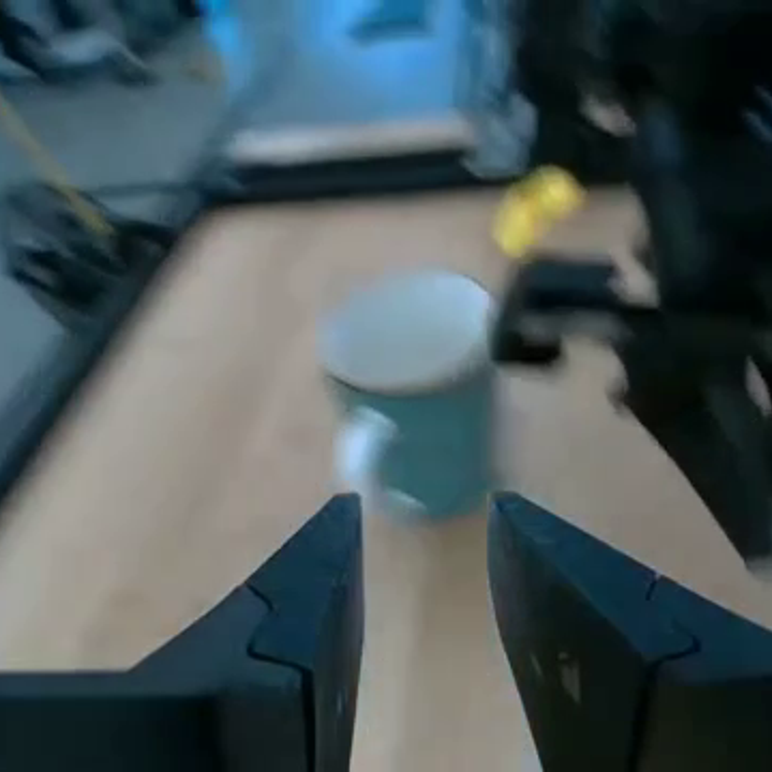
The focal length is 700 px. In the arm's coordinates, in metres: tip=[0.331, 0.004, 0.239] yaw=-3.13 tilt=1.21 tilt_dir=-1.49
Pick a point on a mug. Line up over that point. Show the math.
Mug: pixel (404, 333)
Where the gripper would land: below the picture
Error right in the picture ≈ -0.007 m
Error up in the picture ≈ 0.210 m
Picture right, in the arm's axes = (cos(yaw), sin(yaw)) = (cos(-3.13), sin(-3.13)) = (-1.000, -0.012)
Picture up, in the arm's axes = (-sin(yaw), cos(yaw)) = (0.012, -1.000)
Move = error right × picture right + error up × picture up = -0.007 × (-1.000, -0.012) + 0.210 × (0.012, -1.000) = (0.010, -0.210) m
Goal = tip + move = (0.331, 0.004) + (0.010, -0.210) = (0.341, -0.206) m
Length of the move = √(0.010² + (-0.210)²) = 0.210 m
Lined up already (within 0.02 m)? 0.210 ≥ 0.02, so no
